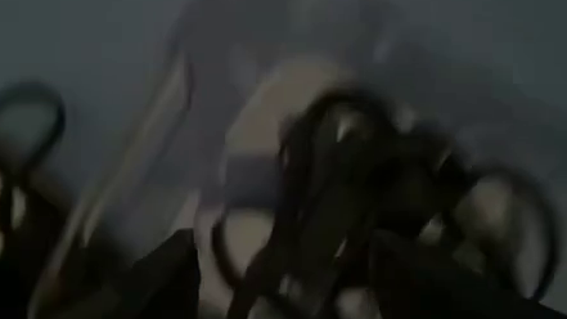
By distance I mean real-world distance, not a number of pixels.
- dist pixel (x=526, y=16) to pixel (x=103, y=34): 22.3 cm
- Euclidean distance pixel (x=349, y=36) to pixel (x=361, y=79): 2.3 cm
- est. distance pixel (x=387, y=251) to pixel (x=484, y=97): 16.0 cm
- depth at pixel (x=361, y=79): 22.5 cm
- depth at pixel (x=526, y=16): 21.9 cm
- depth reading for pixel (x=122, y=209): 23.8 cm
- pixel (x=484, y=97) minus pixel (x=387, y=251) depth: 12.9 cm
